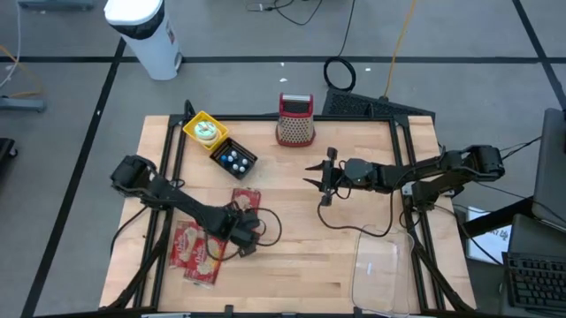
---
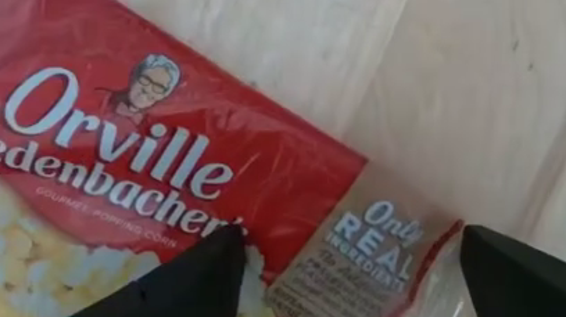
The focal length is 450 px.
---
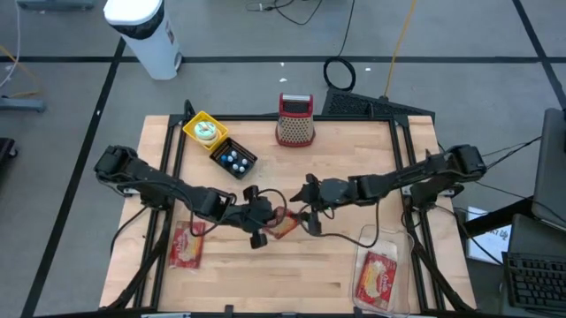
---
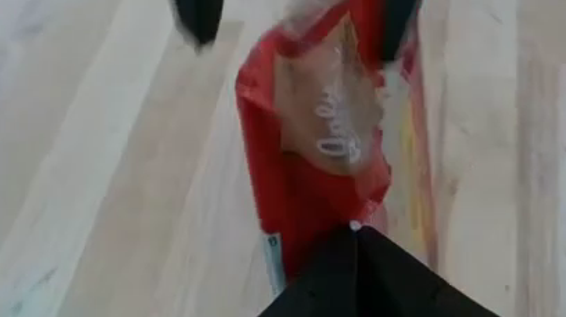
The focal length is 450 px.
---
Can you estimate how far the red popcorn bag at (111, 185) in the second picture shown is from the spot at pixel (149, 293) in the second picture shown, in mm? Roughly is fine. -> Estimated: 42mm.
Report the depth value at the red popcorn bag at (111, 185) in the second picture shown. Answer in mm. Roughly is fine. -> The depth is 106mm.
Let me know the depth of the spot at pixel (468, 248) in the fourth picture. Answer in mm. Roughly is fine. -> Somewhere near 239mm.
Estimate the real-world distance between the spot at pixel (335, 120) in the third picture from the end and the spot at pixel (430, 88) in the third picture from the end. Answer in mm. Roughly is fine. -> It's about 24mm.
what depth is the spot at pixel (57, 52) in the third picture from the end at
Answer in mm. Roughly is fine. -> That's 107mm.
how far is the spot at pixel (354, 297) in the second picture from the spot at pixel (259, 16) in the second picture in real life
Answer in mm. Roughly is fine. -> About 72mm.
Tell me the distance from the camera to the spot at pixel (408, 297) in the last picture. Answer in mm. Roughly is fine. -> Somewhere near 68mm.
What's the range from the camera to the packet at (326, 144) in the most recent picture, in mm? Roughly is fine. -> 102mm.
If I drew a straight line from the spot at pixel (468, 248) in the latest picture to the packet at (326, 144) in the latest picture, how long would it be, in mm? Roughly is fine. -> approx 173mm
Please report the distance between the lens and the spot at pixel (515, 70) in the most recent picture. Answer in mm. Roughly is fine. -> The camera is 285mm from the spot at pixel (515, 70) in the most recent picture.
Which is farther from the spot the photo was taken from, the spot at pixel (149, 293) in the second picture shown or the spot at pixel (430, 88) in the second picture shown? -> The spot at pixel (430, 88) in the second picture shown is farther.
